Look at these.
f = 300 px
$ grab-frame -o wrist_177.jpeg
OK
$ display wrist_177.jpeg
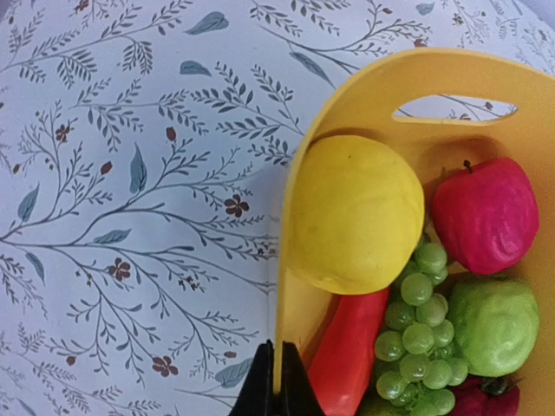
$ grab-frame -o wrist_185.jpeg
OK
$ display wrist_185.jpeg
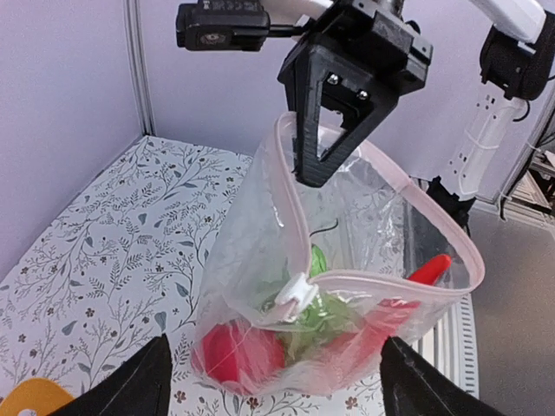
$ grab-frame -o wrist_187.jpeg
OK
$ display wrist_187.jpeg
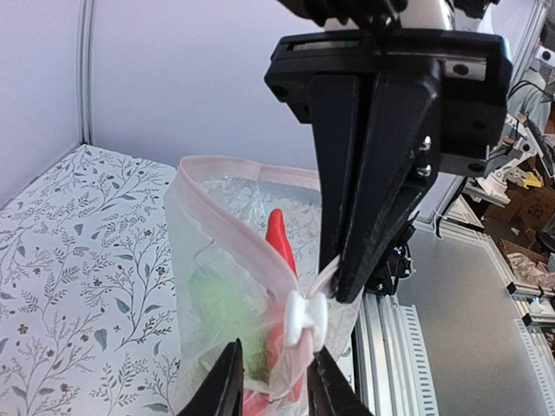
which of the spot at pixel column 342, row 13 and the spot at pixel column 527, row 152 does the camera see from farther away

the spot at pixel column 527, row 152

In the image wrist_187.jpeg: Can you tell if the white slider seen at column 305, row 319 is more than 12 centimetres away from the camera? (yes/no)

no

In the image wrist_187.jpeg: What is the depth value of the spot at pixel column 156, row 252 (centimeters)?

47.1 centimetres

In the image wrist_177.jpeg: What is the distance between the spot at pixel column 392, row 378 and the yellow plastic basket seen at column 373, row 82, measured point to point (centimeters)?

15.9 centimetres

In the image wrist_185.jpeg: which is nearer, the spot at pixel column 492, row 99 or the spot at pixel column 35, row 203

the spot at pixel column 492, row 99

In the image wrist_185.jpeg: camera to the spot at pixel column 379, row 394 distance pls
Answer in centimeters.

33.3 centimetres

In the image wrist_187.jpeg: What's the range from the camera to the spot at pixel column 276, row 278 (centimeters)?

9.4 centimetres

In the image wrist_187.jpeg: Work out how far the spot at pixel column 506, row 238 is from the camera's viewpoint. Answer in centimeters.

257.5 centimetres

